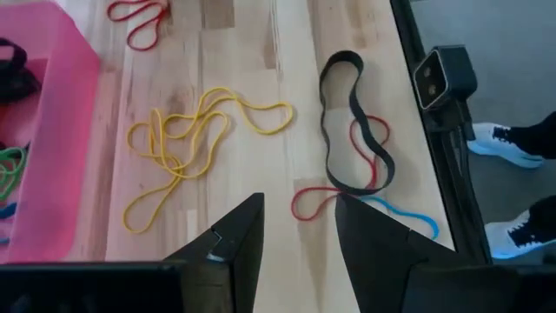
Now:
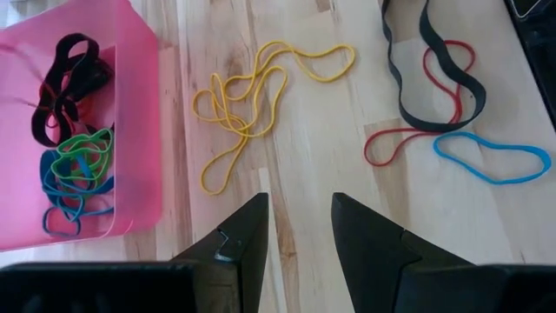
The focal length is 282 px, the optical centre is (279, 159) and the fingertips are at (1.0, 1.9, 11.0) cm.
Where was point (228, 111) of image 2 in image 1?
[164, 148]
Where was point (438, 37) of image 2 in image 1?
[362, 111]
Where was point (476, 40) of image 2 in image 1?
[391, 119]
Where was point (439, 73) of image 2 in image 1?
[361, 142]
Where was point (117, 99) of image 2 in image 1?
[39, 116]
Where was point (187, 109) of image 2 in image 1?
[120, 139]
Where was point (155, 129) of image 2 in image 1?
[79, 156]
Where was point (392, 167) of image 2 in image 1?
[314, 223]
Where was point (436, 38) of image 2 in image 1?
[361, 112]
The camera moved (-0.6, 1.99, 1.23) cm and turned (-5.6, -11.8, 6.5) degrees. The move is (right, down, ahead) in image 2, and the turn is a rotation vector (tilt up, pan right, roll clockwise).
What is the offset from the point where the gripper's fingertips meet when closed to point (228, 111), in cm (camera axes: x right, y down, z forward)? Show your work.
In image 1: (164, 148)
Lens distortion: small
Without the rotation = (164, 148) rotated by (5.6, 11.8, -6.5) degrees = (225, 131)
Shift in y = 131 - 111 = 20 px
Pixels from centre = 131 - 159 = -28 px
Depth = (focal length * move down - pixels from centre * move ahead) / shift = (282 * 1.99 - (-28) * 1.23) / 20 = (561.18 - (-34.44)) / 20 = 595.62 / 20 = 29.8 cm
Right of the camera = (x - centre x) * depth / focal length = (228 - 279) * 29.8 / 282 = -5.4 cm
Down from the camera = (y - centre y) * depth / focal length = (111 - 159) * 29.8 / 282 = -5.1 cm
Offset = (right, down, depth) - fingertips = (-5.4, -5.1, 29.8) - (1.0, 1.9, 11.0) = (-6.4, -7.0, 18.8) cm
Would closing now pinch that exact spot? no
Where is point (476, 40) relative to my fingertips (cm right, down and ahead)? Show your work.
In image 1: (391, 119)
Lens distortion: small, but the parallax is too slight for a reliable depth
Estimated depth ≈ 23.9 cm
Right of the camera ≈ 16.9 cm
Down from the camera ≈ -10.2 cm
Offset = (right, down, depth) - fingertips = (16.9, -10.2, 23.9) - (1.0, 1.9, 11.0) = (15.9, -12.1, 12.9) cm
Would closing now pinch that exact spot? no
